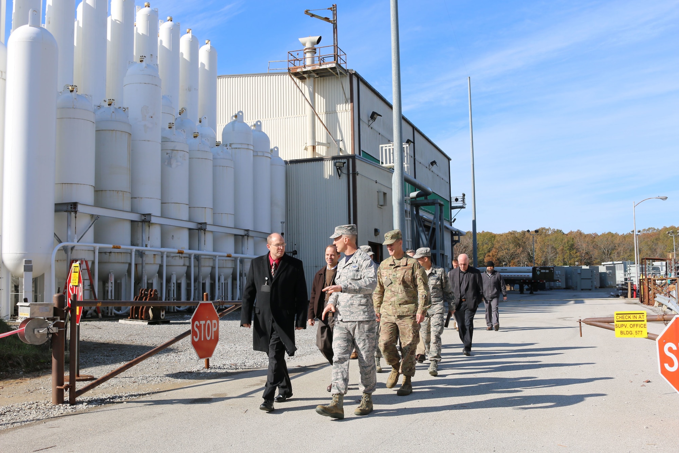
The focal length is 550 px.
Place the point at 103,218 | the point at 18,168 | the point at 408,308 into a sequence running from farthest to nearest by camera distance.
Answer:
the point at 103,218
the point at 18,168
the point at 408,308

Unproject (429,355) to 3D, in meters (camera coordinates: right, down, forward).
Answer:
(1.43, 2.06, 8.73)

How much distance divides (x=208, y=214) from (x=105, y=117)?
17.6 ft

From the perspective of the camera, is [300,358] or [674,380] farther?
[300,358]

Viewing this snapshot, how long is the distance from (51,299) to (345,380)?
43.0 feet

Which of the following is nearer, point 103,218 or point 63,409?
point 63,409

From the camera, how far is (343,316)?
19.3ft

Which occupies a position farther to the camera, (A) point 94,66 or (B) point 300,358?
(A) point 94,66

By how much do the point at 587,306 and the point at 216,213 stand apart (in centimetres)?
1814

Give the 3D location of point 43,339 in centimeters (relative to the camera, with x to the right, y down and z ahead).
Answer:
(-309, 118, 573)

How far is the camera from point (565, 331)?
1447cm

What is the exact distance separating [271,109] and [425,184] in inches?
659

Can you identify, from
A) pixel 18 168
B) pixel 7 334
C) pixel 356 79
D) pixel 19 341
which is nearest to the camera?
pixel 7 334

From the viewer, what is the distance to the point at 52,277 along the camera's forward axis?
15.8 m

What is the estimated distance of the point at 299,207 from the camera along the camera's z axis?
90.3 feet

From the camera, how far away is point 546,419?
5531 mm

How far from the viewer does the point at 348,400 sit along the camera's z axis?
647 centimetres

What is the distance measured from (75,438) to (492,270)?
12526mm

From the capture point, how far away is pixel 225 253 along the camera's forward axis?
884 inches

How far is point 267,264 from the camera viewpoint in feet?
20.8

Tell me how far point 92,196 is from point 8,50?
474 cm

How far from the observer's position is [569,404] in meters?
6.13

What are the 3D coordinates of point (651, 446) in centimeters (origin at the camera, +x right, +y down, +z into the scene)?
(264, 186, 465)
